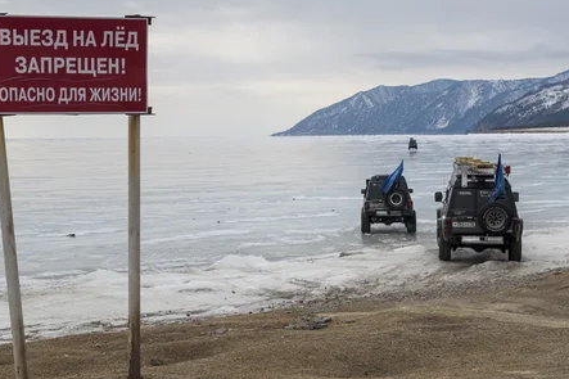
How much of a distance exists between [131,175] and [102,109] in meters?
0.62

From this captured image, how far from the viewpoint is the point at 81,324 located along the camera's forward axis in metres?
12.1

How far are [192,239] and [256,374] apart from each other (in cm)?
1521

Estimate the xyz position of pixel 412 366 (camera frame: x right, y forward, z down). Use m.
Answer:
(1.26, 7.97, 1.74)

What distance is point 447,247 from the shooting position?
17.7 m

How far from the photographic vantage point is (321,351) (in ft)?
27.0

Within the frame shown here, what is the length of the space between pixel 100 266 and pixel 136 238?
11.9 metres

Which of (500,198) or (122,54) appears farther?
(500,198)

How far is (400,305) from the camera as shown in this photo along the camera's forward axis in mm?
12714

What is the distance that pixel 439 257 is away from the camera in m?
18.0

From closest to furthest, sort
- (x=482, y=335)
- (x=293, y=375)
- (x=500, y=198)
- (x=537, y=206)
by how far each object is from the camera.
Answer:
(x=293, y=375), (x=482, y=335), (x=500, y=198), (x=537, y=206)

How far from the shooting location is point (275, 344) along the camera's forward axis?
851 centimetres

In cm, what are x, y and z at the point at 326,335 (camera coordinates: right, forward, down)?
(48, 915, 166)

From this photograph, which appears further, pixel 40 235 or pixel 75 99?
pixel 40 235

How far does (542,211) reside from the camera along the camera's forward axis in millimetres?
28447

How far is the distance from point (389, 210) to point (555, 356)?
15.5 metres

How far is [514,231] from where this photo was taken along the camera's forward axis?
55.9 feet

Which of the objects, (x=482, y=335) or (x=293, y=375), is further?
(x=482, y=335)

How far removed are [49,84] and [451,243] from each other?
1286 cm

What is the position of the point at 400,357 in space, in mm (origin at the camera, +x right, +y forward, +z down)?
(1178, 8253, 1716)

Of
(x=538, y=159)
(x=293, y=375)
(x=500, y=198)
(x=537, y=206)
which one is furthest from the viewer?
(x=538, y=159)

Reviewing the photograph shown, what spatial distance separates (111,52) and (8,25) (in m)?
0.78

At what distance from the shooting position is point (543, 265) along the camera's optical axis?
56.0 ft
